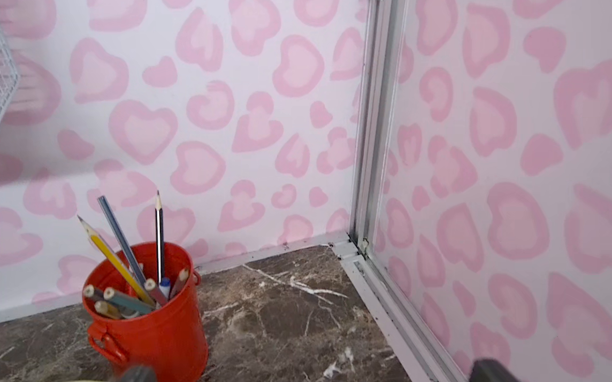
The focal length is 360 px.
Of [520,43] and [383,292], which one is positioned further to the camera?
[383,292]

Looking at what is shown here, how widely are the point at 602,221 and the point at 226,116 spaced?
1.265 feet

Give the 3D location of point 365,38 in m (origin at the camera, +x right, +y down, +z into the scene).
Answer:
(0.077, -0.186, 0.466)

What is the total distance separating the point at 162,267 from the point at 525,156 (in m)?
0.357

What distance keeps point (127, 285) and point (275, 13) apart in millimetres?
321

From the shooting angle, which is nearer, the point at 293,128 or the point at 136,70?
the point at 136,70

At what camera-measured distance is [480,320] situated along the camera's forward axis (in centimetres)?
40.7

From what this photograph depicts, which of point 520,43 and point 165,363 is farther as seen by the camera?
point 165,363

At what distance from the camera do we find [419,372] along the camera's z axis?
0.389 m

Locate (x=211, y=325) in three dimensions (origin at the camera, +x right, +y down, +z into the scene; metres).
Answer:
(-0.111, 0.147, 0.427)

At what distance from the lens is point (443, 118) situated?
409 millimetres

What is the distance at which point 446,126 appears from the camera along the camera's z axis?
1.335ft

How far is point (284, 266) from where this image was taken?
0.508 meters

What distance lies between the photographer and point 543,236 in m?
0.321

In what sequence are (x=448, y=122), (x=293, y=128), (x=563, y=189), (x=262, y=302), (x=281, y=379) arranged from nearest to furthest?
(x=563, y=189) → (x=281, y=379) → (x=448, y=122) → (x=262, y=302) → (x=293, y=128)

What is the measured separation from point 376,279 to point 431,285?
77mm

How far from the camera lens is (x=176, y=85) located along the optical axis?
0.414 metres

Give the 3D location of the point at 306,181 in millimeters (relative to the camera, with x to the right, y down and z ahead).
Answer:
(1, -13, 538)

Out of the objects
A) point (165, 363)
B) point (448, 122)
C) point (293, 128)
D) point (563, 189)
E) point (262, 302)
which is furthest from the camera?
point (293, 128)

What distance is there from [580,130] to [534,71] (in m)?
0.060

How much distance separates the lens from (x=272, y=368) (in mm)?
385

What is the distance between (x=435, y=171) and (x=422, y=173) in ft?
0.076

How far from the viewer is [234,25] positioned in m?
0.405
